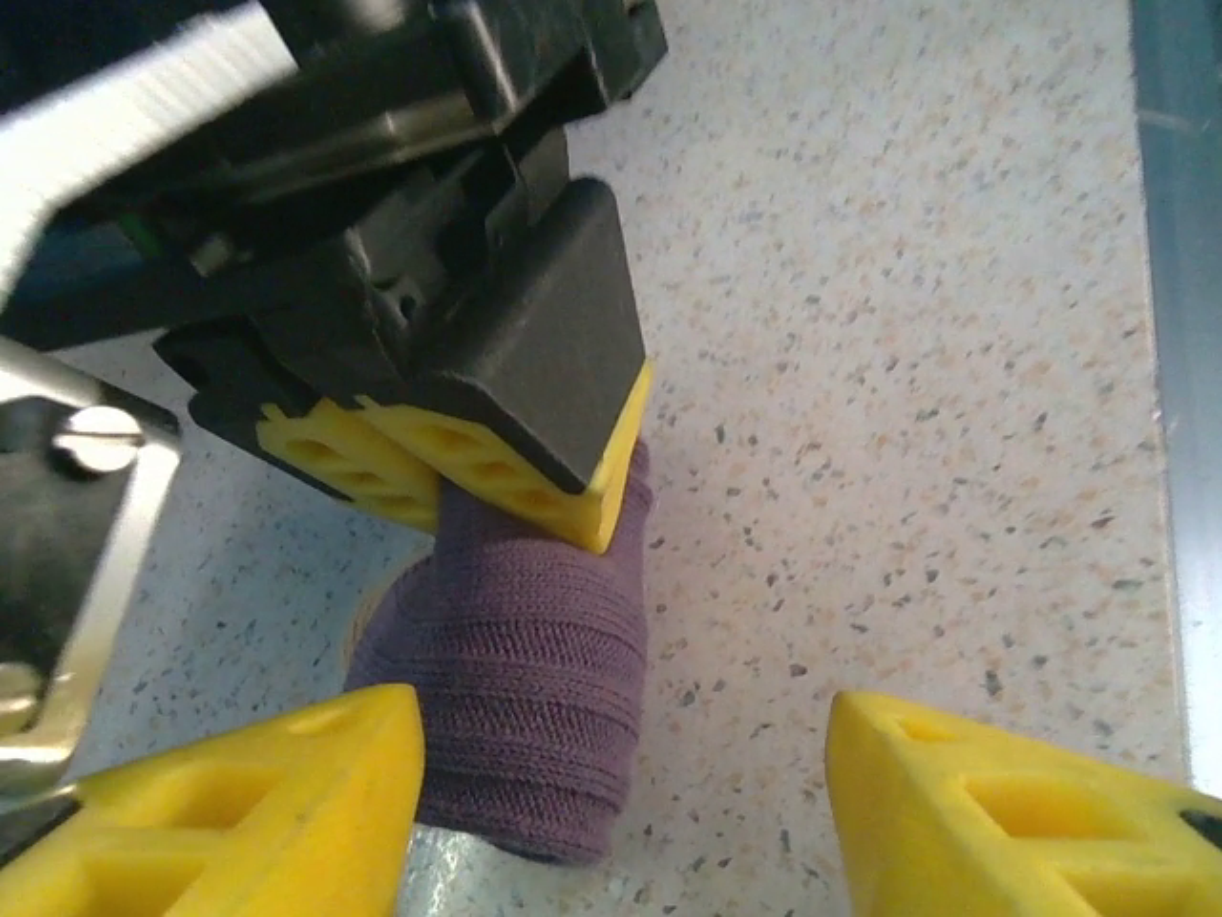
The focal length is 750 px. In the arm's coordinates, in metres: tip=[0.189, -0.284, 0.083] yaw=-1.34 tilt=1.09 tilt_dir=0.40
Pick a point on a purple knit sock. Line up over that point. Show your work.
Purple knit sock: at (516, 629)
Going straight down, the gripper lands at: (734, 815)
Offset right in the image ≈ -0.025 m
Offset up in the image ≈ 0.023 m
Image right, in the arm's axes = (cos(yaw), sin(yaw)) = (cos(-1.34), sin(-1.34)) = (0.229, -0.973)
Image up, in the arm's axes = (-sin(yaw), cos(yaw)) = (0.973, 0.229)
Move = offset right × image right + offset up × image up = -0.025 × (0.229, -0.973) + 0.023 × (0.973, 0.229) = (0.017, 0.030) m
Target = tip + move = (0.189, -0.284) + (0.017, 0.030) = (0.206, -0.254) m
Distance to move = √(0.017² + 0.030²) = 0.034 m
Lined up to begin with (within 0.02 m)? 0.034 ≥ 0.02, so no
